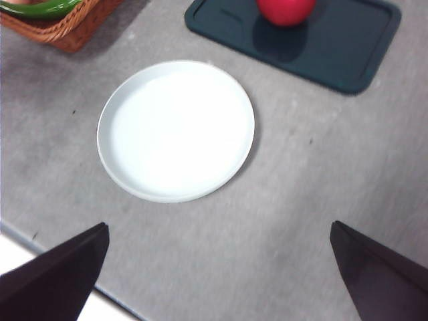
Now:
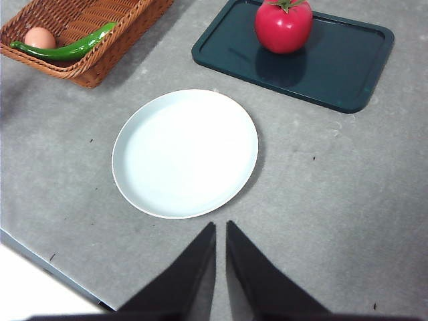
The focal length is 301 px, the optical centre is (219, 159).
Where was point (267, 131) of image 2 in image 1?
[264, 110]
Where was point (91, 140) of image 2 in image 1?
[73, 112]
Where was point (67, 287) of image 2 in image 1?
hidden
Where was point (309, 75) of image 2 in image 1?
[311, 51]
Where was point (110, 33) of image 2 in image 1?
out of view
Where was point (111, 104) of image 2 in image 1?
[95, 72]
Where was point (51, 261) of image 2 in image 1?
[34, 239]
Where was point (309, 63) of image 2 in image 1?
[310, 38]
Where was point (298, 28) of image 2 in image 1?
[302, 1]
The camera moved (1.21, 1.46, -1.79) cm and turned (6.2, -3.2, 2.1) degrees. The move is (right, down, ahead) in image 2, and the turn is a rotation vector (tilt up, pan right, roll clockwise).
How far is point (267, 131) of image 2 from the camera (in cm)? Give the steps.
In image 1: (264, 110)
Lens distortion: small
Without the rotation = (264, 110) rotated by (-6.2, 3.2, -2.1) degrees = (279, 141)
Disparity in x = 279 - 267 = 12 px
Pixels from centre = 279 - 219 = 60 px
Depth = (focal length * move right - pixels from centre * move ahead) / disparity = (301 * 1.21 - 60 * (-1.79)) / 12 = (364.21 - (-107.4)) / 12 = 471.61 / 12 = 39.3 cm
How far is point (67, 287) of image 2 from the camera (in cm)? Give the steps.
In image 1: hidden, so can't triangulate
Depth by eye ≈ 33.2 cm
